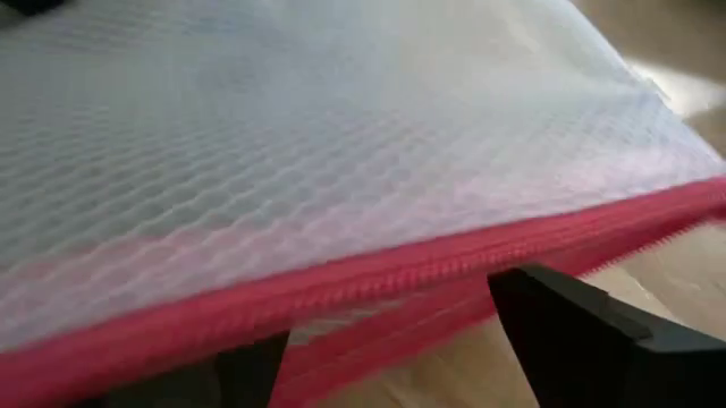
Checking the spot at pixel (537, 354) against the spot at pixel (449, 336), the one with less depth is the spot at pixel (537, 354).
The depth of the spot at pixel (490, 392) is 11.5 cm.
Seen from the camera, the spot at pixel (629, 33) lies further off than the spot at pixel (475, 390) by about 6.2 cm.
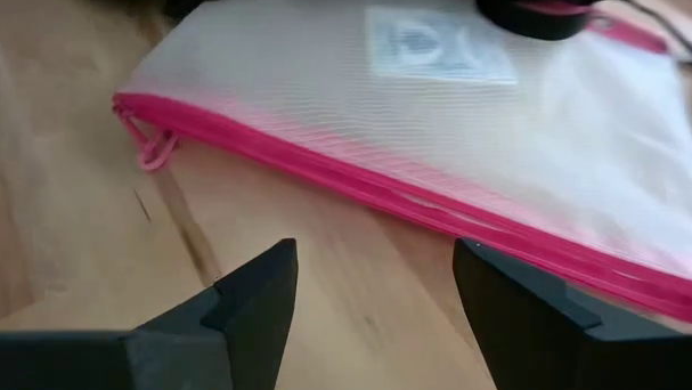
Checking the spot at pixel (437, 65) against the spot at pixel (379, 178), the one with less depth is the spot at pixel (379, 178).
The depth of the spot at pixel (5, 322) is 15.2 cm.
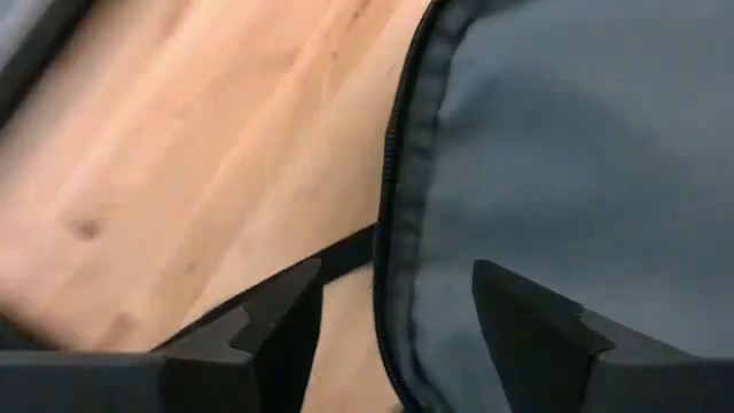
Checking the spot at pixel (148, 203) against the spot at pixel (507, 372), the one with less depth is the spot at pixel (507, 372).
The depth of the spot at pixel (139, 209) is 28.4 cm.
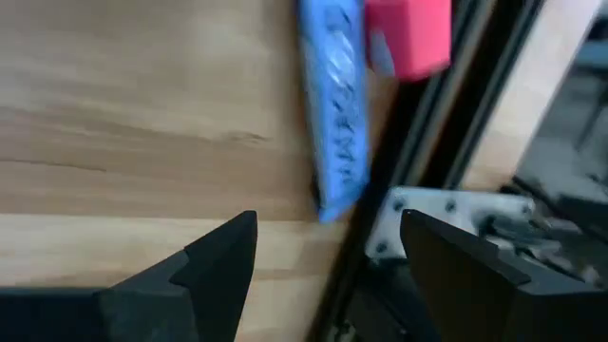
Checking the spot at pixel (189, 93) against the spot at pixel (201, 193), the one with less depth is the spot at pixel (189, 93).
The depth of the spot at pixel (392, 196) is 18.8 cm.
